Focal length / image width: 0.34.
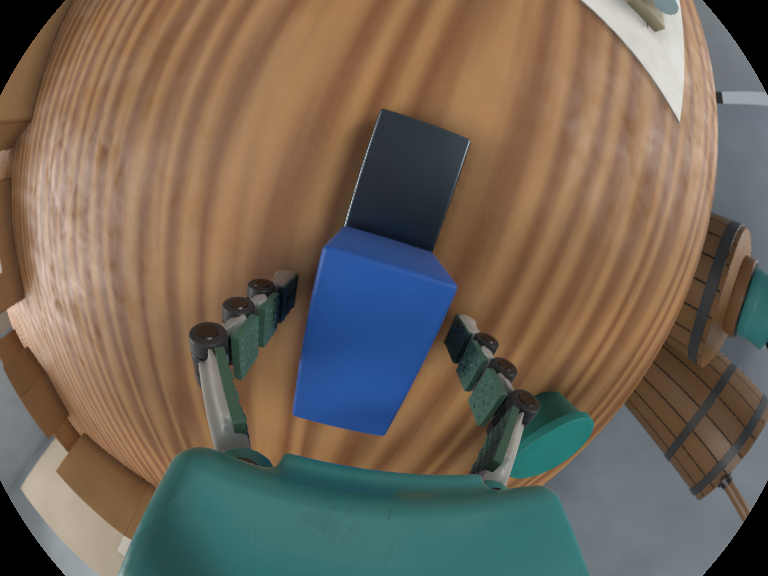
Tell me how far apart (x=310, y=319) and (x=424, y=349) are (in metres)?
0.046

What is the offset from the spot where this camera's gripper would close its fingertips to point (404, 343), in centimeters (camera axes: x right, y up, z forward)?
(1.3, -0.5, -5.0)

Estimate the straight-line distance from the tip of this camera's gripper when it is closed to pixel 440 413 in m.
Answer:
0.122

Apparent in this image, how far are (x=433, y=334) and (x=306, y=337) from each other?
0.162 ft

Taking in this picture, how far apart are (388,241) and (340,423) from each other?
9.4 centimetres

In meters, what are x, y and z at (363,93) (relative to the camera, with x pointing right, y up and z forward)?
(-0.012, 0.109, 0.117)

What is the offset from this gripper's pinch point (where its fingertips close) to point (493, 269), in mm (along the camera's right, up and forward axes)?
(76, 29, 8)

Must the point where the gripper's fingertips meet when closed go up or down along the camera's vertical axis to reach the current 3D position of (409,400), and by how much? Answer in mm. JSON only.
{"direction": "down", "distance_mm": 75}

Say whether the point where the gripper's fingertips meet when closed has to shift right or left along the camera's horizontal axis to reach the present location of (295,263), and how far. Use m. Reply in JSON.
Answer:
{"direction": "left", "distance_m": 0.050}

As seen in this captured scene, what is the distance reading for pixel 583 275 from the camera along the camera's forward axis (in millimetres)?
159

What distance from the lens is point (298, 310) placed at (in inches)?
6.53

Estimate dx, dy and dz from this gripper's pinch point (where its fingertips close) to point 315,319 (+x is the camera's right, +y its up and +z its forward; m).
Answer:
(-0.020, 0.005, -0.055)

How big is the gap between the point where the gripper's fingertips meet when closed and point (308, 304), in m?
0.047

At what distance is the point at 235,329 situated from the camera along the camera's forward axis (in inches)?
3.48

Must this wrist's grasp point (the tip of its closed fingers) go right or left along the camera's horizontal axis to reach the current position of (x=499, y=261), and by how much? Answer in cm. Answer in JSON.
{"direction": "right", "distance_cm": 8.0}

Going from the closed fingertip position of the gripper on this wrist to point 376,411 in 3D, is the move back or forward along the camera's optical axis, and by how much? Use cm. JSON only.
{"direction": "back", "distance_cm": 3.6}

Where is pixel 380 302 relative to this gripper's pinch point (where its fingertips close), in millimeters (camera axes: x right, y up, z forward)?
(4, 12, -57)

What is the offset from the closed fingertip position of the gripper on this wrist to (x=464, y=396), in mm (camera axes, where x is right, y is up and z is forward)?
(73, -75, 49)

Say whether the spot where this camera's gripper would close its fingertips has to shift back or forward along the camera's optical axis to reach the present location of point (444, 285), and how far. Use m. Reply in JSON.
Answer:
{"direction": "back", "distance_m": 0.059}

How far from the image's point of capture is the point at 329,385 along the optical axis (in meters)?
0.106
